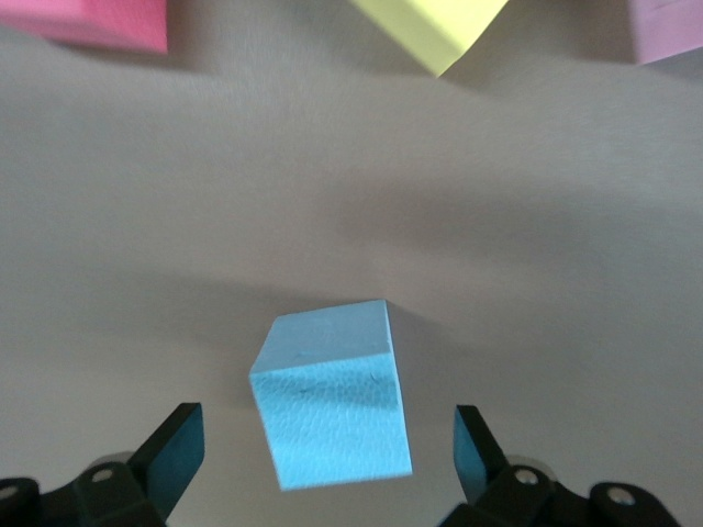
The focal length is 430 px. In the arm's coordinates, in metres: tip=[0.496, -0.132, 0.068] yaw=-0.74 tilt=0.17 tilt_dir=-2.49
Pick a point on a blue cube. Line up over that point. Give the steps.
Blue cube: pixel (330, 407)
Where the gripper would land: (331, 409)
Gap right in the image ≈ -0.001 m
Gap up in the image ≈ 0.001 m
Image right, in the arm's axes = (cos(yaw), sin(yaw)) = (cos(-0.74), sin(-0.74)) = (0.738, -0.674)
Image up, in the arm's axes = (-sin(yaw), cos(yaw)) = (0.674, 0.738)
Move = gap right × image right + gap up × image up = -0.001 × (0.738, -0.674) + 0.001 × (0.674, 0.738) = (0.000, 0.001) m
New position = tip + move = (0.496, -0.132) + (0.000, 0.001) = (0.496, -0.131) m
Length of the move = √(0.000² + 0.001²) = 0.001 m
Lined up already (within 0.02 m)? 0.001 < 0.02, so yes
